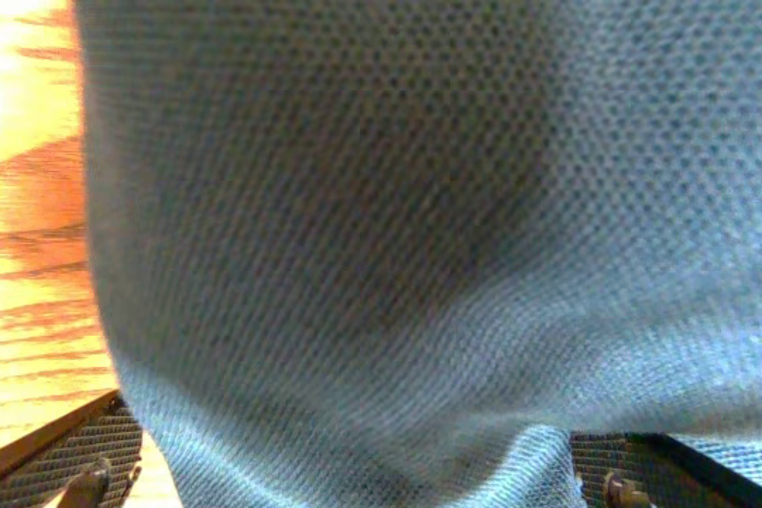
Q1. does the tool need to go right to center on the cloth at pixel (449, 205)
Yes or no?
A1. yes

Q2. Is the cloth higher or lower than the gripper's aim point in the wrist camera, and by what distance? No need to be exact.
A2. 5 centimetres up

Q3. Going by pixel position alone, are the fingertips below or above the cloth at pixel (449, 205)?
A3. below

